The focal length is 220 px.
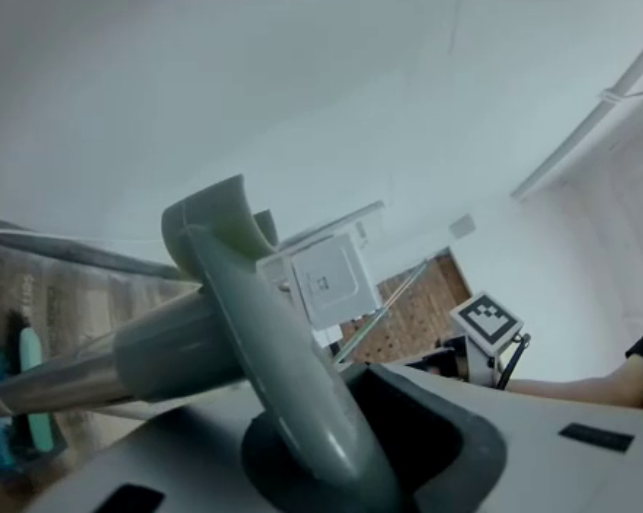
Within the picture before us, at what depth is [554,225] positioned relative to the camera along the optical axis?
4.730ft

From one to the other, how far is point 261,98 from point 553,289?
2560mm

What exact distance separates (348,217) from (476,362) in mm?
748

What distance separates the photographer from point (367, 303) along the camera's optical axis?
2.372 ft

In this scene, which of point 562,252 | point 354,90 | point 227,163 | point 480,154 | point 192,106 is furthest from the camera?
point 562,252

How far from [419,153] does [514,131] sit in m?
0.473

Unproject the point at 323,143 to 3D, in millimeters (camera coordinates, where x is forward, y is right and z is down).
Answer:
(474, -1, -260)

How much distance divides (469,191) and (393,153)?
82.6cm

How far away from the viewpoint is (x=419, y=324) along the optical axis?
6.141 ft

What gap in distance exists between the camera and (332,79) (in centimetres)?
32.7

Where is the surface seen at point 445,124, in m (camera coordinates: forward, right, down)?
(0.501, 0.338, -0.382)

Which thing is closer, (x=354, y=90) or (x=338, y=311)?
(x=354, y=90)

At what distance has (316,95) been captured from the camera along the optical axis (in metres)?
0.351

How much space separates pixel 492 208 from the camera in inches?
62.31

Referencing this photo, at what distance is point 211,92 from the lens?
288 millimetres

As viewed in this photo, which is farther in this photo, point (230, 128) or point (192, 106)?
point (230, 128)

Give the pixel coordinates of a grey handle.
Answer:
(130,359)

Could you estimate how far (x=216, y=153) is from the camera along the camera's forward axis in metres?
0.405
